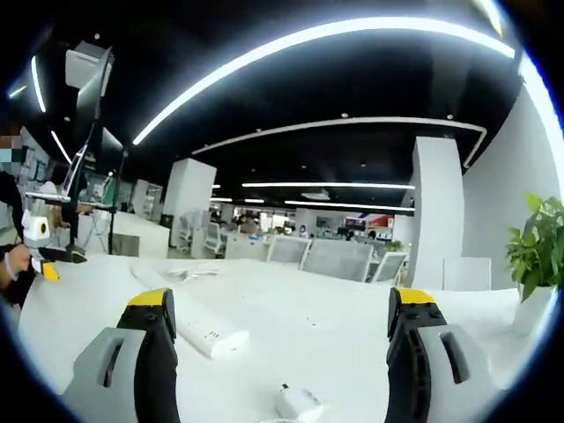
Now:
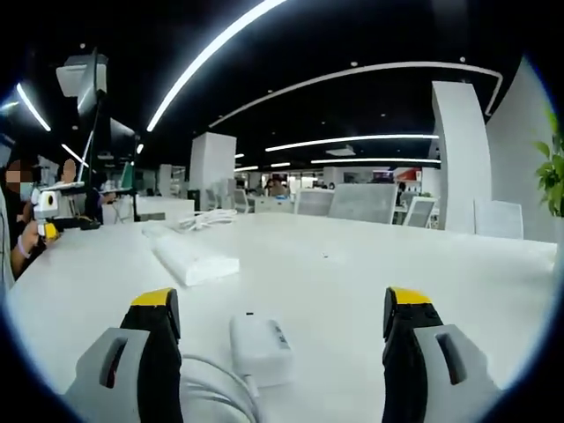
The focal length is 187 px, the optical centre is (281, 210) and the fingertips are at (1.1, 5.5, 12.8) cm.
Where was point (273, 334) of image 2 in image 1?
[308, 398]
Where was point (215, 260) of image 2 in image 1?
[233, 337]
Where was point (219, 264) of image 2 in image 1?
[233, 338]
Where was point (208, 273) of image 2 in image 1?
[225, 347]
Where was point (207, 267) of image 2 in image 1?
[227, 343]
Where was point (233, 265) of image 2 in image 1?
[244, 337]
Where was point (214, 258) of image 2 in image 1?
[229, 333]
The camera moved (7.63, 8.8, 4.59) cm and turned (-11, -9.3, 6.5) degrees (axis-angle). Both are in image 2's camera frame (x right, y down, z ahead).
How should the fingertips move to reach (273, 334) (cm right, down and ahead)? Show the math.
Match in image 1: (308, 398)
Lens distortion: too large to triangulate
Depth ≈ 9.7 cm
Right of the camera ≈ -0.5 cm
Down from the camera ≈ 7.7 cm
From the fingertips = (right, down, depth) - fingertips = (-0.5, 7.7, 9.7) - (1.1, 5.5, 12.8) = (-1.6, 2.2, -3.1) cm
Between the fingers? no
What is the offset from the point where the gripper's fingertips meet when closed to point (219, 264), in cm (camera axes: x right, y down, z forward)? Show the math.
Match in image 1: (233, 338)
Lens distortion: noticeable, but triangulation still works here
Corrected for the turn = (233, 338) rotated by (11, 9.3, -6.5) degrees = (279, 291)
Shift in x = 279 - 219 = 60 px
Pixels from centre = 279 - 281 = -2 px
Depth = (focal length · move right - pixels from centre · move ahead) / shift = (187 · 7.63 - (-2) · 4.59) / 60 = (1426.81 - (-9.18)) / 60 = 1435.99 / 60 = 23.9 cm
Right of the camera ≈ -8.5 cm
Down from the camera ≈ 7.5 cm
From the fingertips = (right, down, depth) - fingertips = (-8.5, 7.5, 23.9) - (1.1, 5.5, 12.8) = (-9.6, 2.0, 11.1) cm
Between the fingers? no
